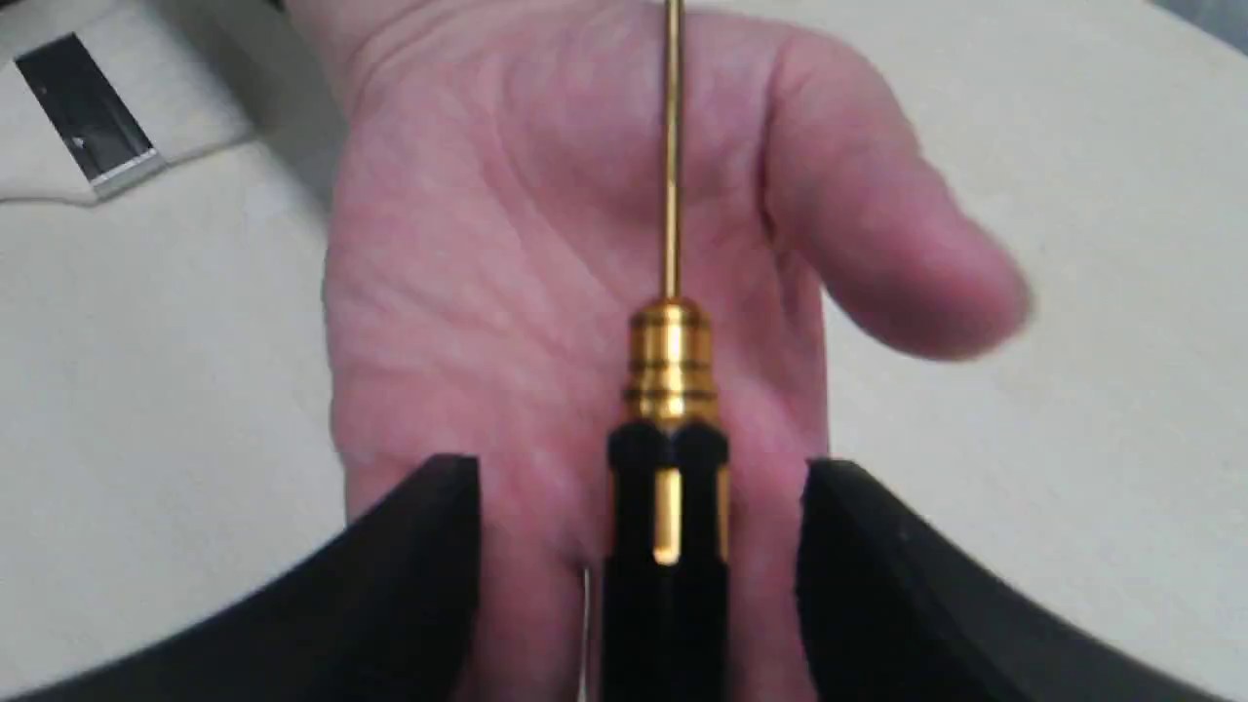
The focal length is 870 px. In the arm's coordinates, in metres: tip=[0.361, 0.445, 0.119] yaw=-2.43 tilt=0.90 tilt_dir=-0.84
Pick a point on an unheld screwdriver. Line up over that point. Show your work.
Unheld screwdriver: pixel (669, 361)
Where the gripper would land: (641, 521)
Error right in the image ~ 0.004 m
Error up in the image ~ 0.019 m
Image right, in the arm's axes = (cos(yaw), sin(yaw)) = (cos(-2.43), sin(-2.43)) = (-0.757, -0.653)
Image up, in the arm's axes = (-sin(yaw), cos(yaw)) = (0.653, -0.757)
Move = error right * image right + error up * image up = 0.004 * (-0.757, -0.653) + 0.019 * (0.653, -0.757) = (0.009, -0.017) m
Goal = tip + move = (0.361, 0.445) + (0.009, -0.017) = (0.370, 0.428) m
Length of the move = sqrt(0.009**2 + (-0.017)**2) = 0.019 m
Lined up to begin with (within 0.02 m)? 0.019 < 0.02, so yes
